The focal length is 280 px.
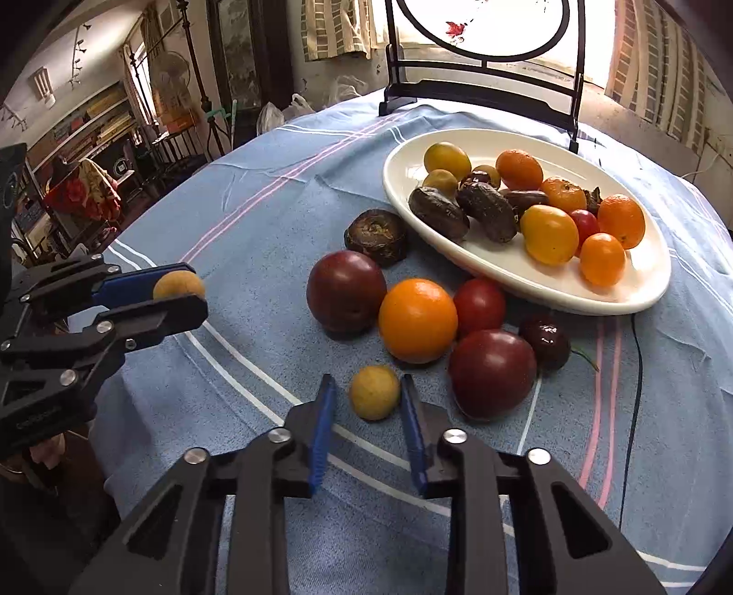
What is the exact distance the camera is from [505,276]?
0.121 meters

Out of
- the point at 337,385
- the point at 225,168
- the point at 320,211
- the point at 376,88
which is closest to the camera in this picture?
the point at 337,385

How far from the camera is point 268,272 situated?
18.5cm

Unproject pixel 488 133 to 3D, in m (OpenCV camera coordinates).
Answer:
(0.135, -0.200, 0.250)

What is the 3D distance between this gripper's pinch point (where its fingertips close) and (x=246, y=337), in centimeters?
8.1

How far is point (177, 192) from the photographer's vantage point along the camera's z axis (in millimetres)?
302

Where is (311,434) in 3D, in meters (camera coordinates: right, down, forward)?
(-0.018, 0.038, 0.081)

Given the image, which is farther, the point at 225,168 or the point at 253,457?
the point at 225,168

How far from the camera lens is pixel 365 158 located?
10.81 inches

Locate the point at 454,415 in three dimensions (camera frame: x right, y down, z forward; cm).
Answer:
(3.9, 4.7, 11.7)

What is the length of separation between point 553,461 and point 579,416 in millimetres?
66

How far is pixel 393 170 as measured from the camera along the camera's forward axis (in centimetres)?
20.2

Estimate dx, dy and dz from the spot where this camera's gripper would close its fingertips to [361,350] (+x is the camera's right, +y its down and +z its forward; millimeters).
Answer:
(-5, -17, 14)

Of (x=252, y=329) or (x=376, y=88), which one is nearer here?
(x=252, y=329)

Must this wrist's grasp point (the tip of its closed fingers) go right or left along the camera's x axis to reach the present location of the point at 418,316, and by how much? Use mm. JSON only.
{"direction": "right", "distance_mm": 20}

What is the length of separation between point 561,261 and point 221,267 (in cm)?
23.8

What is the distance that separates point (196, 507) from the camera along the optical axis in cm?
4.6

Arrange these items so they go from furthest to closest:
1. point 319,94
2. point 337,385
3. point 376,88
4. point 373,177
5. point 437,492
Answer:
point 319,94 → point 376,88 → point 373,177 → point 337,385 → point 437,492

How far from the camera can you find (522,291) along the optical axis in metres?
0.119

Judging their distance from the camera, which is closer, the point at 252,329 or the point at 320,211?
the point at 252,329

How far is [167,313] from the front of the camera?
0.097 metres

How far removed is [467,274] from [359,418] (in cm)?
10.6

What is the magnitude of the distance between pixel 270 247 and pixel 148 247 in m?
0.167

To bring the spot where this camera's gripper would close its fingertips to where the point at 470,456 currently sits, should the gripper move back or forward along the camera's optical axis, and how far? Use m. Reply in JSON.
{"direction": "back", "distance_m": 0.061}

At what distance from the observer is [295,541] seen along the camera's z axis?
83mm

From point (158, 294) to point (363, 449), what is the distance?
119 mm

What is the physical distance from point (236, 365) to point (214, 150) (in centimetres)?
243.2
